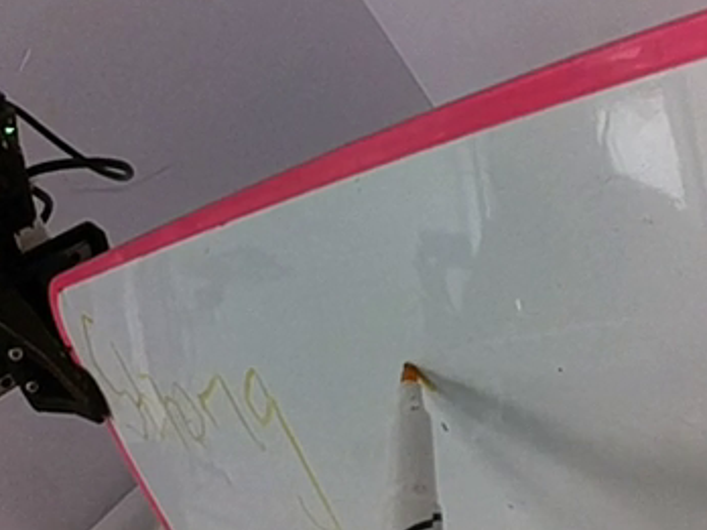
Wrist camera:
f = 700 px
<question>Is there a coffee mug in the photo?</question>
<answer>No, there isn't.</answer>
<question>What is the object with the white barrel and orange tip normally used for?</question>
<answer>Writing or drawing</answer>
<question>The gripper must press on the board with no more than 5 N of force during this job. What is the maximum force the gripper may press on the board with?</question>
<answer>The gripper may press with at most 5 N of force.</answer>
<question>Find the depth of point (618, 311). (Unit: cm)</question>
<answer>10.6</answer>
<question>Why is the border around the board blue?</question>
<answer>The border around the board is pink, not blue.</answer>
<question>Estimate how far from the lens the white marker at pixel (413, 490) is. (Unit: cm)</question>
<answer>11.4</answer>
